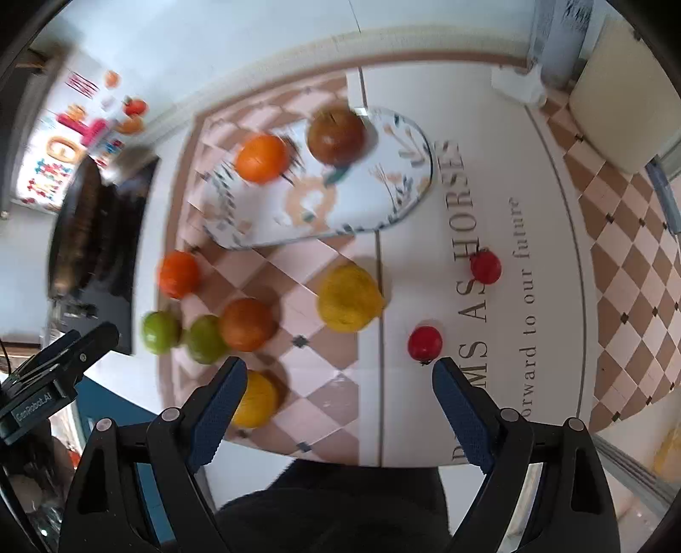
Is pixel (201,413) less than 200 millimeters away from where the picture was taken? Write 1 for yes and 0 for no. 1
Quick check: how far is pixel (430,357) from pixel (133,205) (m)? ~0.595 meters
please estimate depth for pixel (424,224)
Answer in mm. ~247 millimeters
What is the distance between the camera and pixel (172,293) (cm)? ~28.7 centimeters
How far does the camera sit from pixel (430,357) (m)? ~0.210 meters
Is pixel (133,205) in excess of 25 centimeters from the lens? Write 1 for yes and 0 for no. 1
